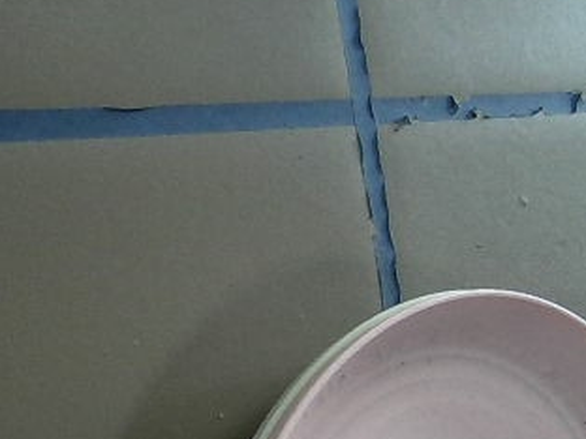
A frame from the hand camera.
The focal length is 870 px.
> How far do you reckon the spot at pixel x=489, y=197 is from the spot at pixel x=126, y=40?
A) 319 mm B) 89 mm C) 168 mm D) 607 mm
C)
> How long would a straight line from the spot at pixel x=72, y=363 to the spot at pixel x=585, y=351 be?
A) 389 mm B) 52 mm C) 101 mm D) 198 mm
D)
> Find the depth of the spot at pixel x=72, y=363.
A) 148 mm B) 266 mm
B)
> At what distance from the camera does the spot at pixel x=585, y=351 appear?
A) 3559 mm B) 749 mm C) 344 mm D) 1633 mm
C)
